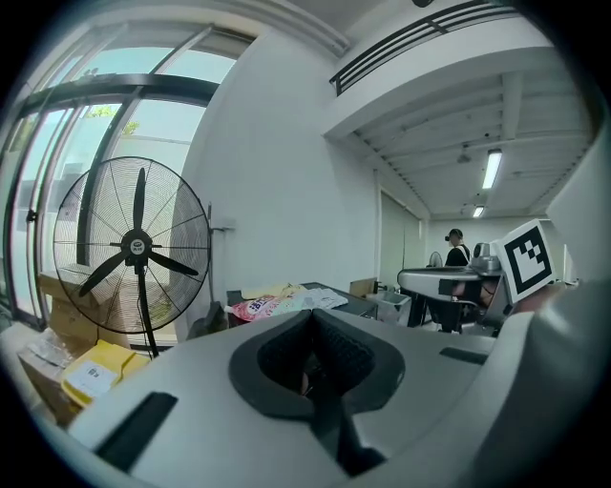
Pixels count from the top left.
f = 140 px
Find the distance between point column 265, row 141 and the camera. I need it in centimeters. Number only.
102.4
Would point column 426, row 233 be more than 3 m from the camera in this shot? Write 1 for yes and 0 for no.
1
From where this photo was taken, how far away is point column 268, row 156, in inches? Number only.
41.2
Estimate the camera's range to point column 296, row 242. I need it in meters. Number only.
1.218
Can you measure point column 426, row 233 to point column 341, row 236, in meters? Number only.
5.146
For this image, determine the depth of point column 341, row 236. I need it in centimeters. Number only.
156.3
